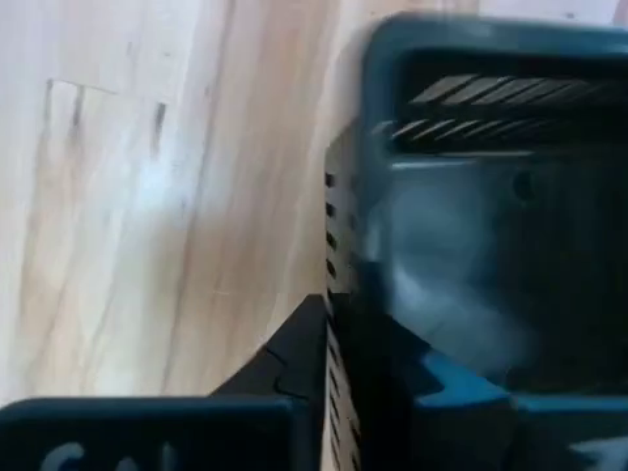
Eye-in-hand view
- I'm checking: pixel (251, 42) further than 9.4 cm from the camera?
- yep
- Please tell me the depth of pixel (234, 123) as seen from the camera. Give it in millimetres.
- Somewhere near 138 mm.
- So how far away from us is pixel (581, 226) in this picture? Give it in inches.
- 6.0 in from the camera.
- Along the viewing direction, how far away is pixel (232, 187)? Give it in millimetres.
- Its depth is about 140 mm.
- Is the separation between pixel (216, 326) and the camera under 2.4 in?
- nope
